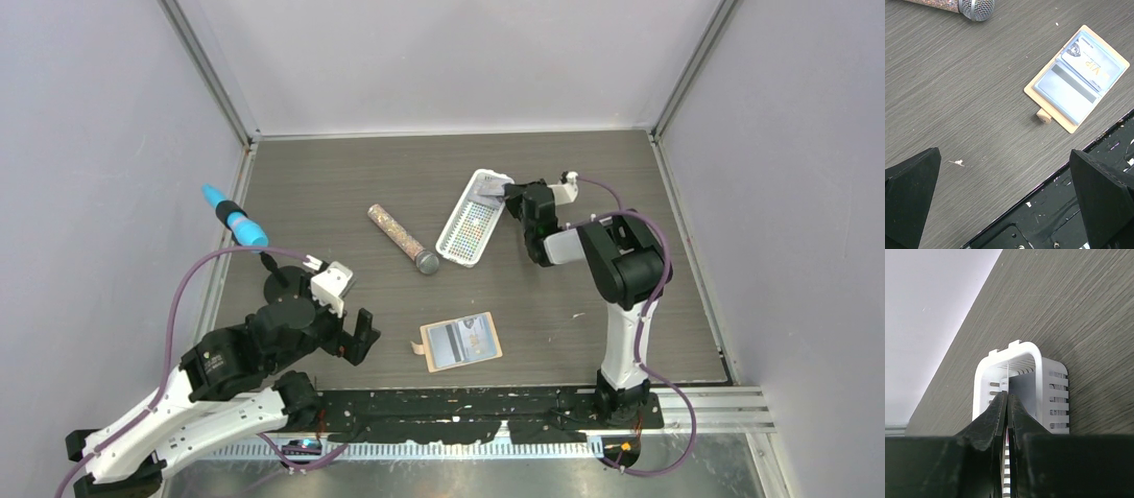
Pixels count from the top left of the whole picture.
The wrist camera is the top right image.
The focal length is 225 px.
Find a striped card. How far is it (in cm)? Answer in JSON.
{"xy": [1066, 90], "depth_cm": 35.2}
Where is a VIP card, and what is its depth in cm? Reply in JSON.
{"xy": [1092, 61], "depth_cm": 36.2}
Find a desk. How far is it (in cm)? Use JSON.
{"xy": [918, 78], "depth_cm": 34.1}
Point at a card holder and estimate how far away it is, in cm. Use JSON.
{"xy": [1050, 108], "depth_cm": 35.1}
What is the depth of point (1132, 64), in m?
0.38
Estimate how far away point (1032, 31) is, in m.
0.37
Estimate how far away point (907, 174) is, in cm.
10.1
